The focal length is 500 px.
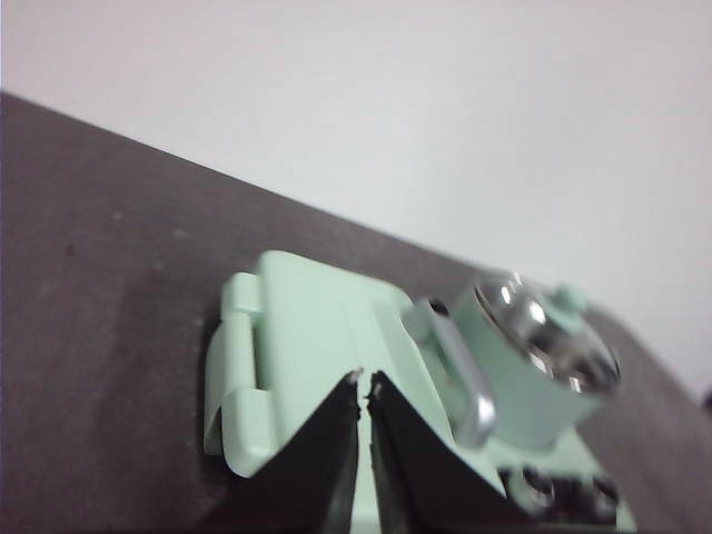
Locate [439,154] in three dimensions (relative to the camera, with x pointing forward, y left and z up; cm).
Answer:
(80.4, -12.0, 18.0)

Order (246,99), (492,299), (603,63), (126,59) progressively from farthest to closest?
1. (603,63)
2. (246,99)
3. (126,59)
4. (492,299)

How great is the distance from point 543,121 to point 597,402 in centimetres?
52.4

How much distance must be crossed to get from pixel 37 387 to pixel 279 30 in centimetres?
50.1

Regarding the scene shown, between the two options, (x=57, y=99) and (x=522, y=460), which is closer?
(x=522, y=460)

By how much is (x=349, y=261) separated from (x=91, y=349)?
1.237 feet

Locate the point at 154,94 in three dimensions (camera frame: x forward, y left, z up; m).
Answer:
(0.651, 0.270, 0.223)

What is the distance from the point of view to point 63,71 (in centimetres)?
61.2

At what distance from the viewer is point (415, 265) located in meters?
0.803

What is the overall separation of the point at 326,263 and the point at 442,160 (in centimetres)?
28.2

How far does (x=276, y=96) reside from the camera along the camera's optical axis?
690mm

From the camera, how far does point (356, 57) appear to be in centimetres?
68.5

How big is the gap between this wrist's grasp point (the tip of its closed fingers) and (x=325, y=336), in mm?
265

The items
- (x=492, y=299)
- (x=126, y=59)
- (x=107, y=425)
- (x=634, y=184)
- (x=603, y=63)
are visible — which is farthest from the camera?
(x=634, y=184)

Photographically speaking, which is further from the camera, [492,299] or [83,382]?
[492,299]

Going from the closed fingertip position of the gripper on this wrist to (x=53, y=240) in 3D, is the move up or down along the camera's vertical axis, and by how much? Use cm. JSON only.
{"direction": "up", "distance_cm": 5.3}

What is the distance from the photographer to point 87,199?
1.711 ft

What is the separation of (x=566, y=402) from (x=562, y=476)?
0.246 feet

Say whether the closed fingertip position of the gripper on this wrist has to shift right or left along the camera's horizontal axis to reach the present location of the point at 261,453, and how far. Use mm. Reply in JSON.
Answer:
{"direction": "left", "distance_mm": 59}

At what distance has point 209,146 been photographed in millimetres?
708

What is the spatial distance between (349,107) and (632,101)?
0.472 meters

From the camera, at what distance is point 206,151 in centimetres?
71.1

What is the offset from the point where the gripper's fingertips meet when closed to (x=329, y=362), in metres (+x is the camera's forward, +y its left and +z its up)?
(0.240, 0.026, -0.039)

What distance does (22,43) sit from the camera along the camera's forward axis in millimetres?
584

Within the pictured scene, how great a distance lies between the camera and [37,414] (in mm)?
321

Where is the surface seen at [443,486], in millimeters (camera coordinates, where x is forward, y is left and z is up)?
(74, -12, -32)

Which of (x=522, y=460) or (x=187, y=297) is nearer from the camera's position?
(x=522, y=460)
